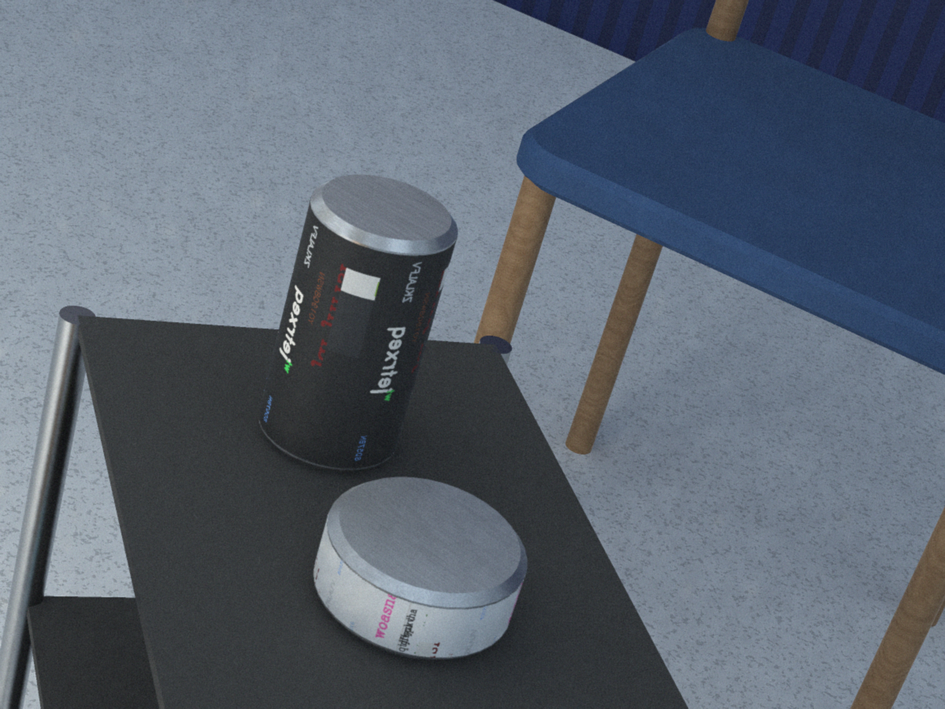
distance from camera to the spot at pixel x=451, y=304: 2.17 m.
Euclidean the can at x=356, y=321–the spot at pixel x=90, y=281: 1.23 m.
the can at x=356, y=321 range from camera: 0.84 m.
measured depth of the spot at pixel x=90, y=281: 2.01 m.
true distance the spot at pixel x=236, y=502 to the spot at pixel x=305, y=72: 1.83 m.
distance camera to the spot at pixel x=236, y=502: 0.84 m.
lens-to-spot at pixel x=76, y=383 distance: 0.95 m.
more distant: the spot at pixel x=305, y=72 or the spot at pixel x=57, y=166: The spot at pixel x=305, y=72.
